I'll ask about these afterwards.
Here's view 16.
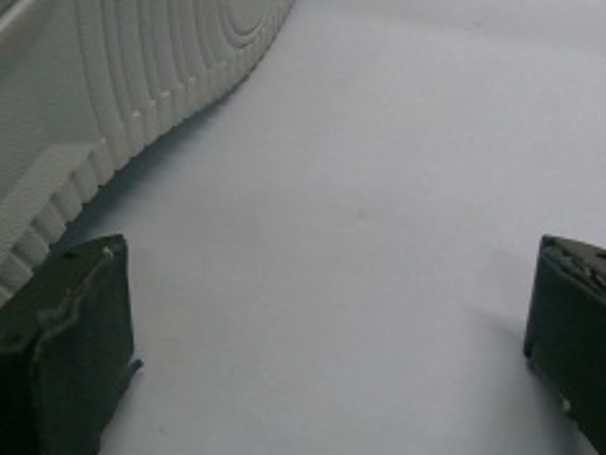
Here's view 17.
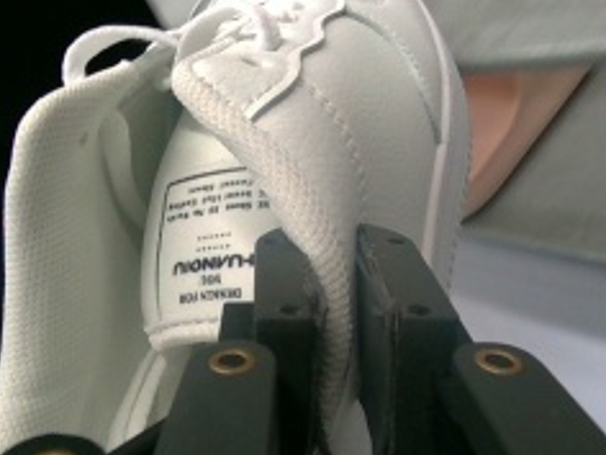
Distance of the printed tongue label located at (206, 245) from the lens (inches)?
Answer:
4.8
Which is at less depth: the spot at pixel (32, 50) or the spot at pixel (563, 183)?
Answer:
spot at pixel (563, 183)
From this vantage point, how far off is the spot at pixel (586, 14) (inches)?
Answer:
8.1
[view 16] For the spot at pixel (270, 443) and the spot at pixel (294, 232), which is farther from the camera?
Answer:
spot at pixel (294, 232)
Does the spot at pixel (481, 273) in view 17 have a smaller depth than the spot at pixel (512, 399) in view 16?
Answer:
No.
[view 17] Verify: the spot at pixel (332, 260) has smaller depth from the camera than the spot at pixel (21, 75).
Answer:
Yes.
